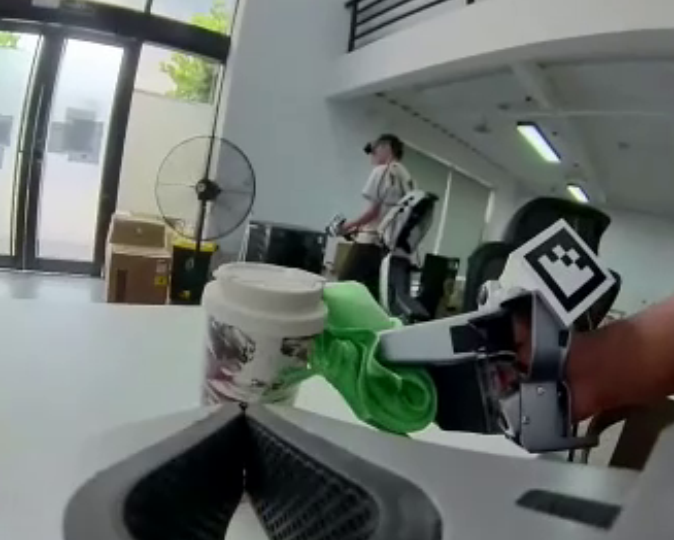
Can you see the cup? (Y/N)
Y

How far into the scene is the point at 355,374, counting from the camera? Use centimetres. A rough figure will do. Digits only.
23

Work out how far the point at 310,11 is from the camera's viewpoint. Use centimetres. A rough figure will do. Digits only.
294

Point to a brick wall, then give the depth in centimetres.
no brick wall in view

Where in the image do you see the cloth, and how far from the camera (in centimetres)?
367,361, 23 cm

